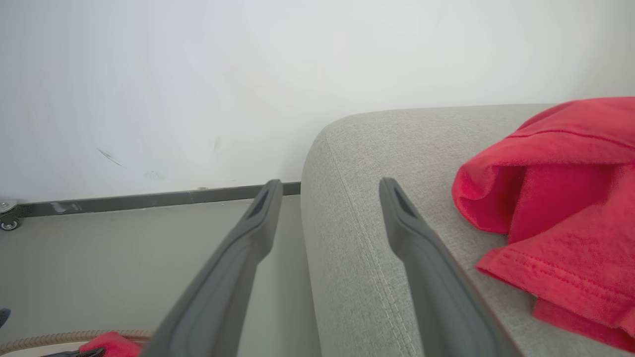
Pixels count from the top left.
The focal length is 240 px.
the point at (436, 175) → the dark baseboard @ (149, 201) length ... 81.9 centimeters
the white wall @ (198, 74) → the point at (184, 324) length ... 63.3 centimeters
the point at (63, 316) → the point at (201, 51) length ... 65.8 centimeters
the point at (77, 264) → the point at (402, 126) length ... 83.7 centimeters
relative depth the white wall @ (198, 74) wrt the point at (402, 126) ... 17.2 centimeters
